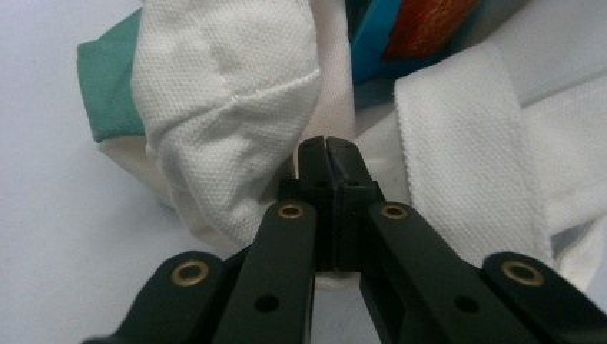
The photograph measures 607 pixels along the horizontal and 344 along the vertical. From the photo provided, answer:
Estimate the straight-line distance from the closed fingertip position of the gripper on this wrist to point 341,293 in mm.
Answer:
52

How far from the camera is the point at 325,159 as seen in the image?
0.101 meters

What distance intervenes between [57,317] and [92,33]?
0.151m

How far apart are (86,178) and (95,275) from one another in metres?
0.045

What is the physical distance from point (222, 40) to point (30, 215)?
0.120 metres

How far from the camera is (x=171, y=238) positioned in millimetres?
133

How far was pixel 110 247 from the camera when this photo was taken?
0.129 meters

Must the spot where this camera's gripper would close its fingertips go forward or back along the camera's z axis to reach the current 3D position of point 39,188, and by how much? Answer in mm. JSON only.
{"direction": "forward", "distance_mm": 25}

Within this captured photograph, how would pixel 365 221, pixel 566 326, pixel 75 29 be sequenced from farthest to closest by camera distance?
pixel 75 29
pixel 365 221
pixel 566 326

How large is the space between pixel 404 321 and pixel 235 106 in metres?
0.063

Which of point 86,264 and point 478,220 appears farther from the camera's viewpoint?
point 86,264

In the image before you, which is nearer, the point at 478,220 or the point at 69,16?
the point at 478,220

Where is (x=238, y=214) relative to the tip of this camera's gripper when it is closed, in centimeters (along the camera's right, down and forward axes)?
(-2.9, 1.0, -2.0)

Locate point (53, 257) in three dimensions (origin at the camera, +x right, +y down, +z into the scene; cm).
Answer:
(-10.2, 3.5, 12.5)

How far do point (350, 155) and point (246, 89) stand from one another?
0.134ft

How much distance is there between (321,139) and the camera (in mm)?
122

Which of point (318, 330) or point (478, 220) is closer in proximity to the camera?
point (478, 220)

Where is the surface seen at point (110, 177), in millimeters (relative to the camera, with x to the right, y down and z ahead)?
(-89, 2, 142)

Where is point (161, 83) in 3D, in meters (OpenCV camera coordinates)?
(-0.036, -0.022, 0.077)

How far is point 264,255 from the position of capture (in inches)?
2.49

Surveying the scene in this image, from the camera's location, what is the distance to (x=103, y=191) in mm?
139

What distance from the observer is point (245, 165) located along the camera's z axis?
0.088 m

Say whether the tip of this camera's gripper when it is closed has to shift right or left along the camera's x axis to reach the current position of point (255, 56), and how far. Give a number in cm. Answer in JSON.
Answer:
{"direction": "left", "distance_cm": 2.3}

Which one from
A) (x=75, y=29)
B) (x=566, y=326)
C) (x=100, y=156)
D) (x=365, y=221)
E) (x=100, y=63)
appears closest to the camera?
(x=566, y=326)

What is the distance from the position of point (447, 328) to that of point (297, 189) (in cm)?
5.7

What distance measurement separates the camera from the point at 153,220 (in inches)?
5.36

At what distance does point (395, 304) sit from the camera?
0.229 feet
